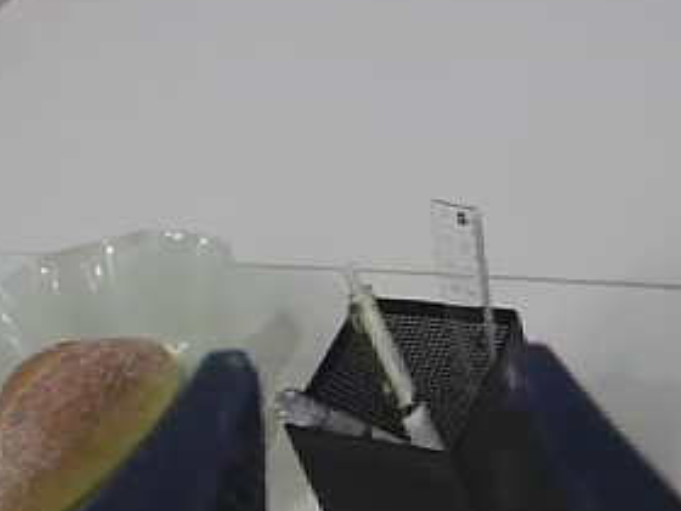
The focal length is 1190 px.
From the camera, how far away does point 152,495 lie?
0.092 meters

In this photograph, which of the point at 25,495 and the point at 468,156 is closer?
the point at 25,495

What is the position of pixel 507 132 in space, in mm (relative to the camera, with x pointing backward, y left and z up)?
(-753, -106, 78)

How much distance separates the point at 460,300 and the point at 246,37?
549mm

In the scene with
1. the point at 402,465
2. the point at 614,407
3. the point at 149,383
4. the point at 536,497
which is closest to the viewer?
the point at 536,497

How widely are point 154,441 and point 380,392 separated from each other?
414 mm

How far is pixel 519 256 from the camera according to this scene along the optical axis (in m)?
0.658

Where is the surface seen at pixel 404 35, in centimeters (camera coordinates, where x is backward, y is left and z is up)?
(-89.0, -4.9, 16.6)

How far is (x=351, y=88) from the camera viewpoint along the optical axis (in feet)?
2.808

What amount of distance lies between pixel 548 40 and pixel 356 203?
7.68 inches

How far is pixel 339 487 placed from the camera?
46.5cm

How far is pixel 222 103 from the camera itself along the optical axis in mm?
899

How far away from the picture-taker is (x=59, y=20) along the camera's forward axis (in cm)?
112.2

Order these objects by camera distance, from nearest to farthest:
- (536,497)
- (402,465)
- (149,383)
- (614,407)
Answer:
(536,497) < (402,465) < (614,407) < (149,383)

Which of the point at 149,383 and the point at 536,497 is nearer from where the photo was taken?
the point at 536,497

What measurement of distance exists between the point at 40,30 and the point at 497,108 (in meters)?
0.530

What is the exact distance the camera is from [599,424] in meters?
0.102

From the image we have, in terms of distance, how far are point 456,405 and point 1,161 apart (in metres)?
0.547

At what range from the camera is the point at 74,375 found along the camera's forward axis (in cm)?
59.1

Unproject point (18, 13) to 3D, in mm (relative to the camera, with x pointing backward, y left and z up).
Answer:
(-1171, 317, 239)

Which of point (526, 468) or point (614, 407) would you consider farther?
point (614, 407)

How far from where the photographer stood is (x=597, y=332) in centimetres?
59.7

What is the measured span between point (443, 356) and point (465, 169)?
0.263m
